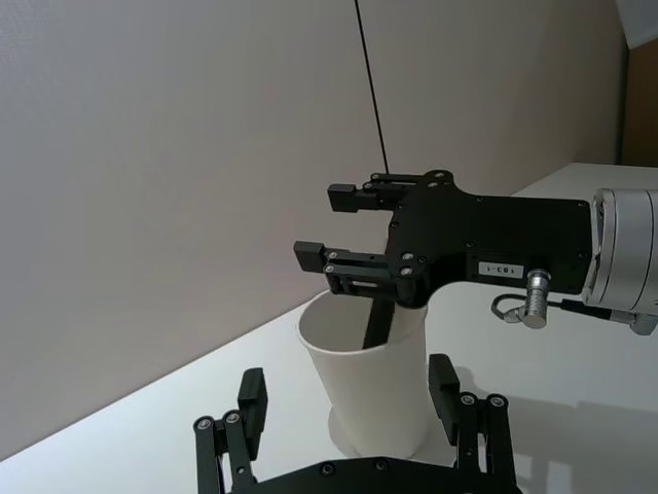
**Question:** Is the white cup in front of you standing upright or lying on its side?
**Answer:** The white cup is standing upright.

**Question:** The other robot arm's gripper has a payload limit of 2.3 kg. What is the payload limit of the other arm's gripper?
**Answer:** 2.3 kg

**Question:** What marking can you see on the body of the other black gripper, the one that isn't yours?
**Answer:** It has a small pale label with dark characters printed on it.

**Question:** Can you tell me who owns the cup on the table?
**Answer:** I can't tell who owns the cup just from looking at it.

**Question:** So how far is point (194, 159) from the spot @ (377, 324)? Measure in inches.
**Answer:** roughly 10.3 in

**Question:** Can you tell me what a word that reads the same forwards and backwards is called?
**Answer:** A word that reads the same in both directions is called a palindrome.

